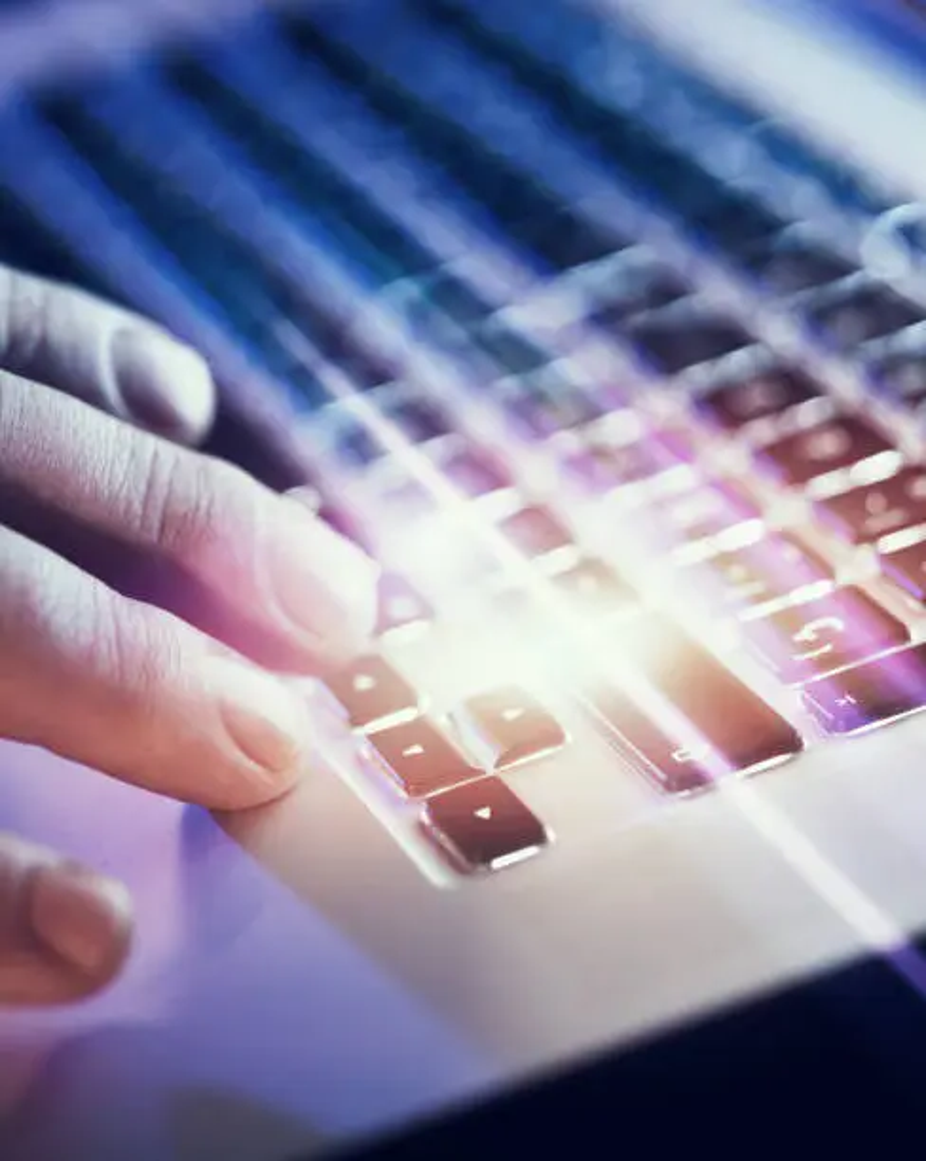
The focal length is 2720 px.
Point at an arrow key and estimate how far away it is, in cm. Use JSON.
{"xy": [484, 826], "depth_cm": 24.7}
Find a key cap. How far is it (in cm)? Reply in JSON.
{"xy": [685, 710], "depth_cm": 25.7}
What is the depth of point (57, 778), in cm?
25.8
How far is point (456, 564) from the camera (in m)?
0.287
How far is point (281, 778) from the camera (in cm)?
25.5
